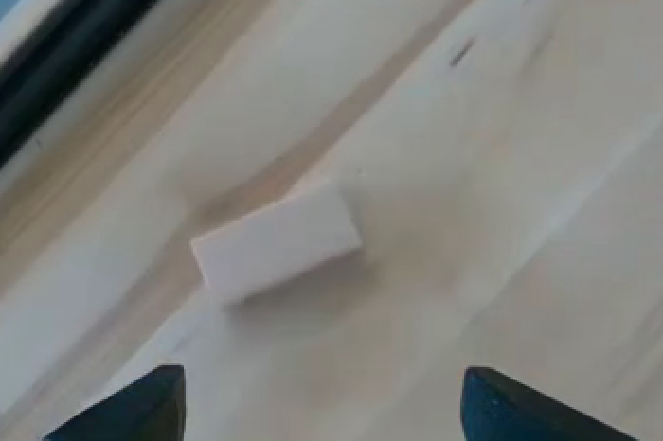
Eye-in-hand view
The estimated length of the short tan block is 62 millimeters.
The span of the short tan block from edge to edge is 30 millimeters.
The short tan block has a depth from the camera of 236 millimeters.
